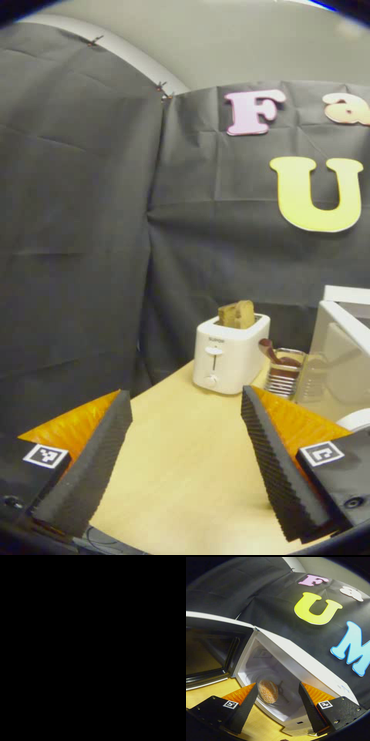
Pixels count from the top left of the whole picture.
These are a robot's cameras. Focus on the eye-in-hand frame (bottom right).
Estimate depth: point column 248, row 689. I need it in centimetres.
11.3 centimetres

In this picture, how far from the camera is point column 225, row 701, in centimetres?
6.1 centimetres

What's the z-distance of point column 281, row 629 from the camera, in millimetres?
603 millimetres

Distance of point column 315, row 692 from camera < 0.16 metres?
yes

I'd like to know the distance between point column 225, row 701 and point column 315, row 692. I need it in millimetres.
125 millimetres

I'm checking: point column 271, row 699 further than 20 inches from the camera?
no

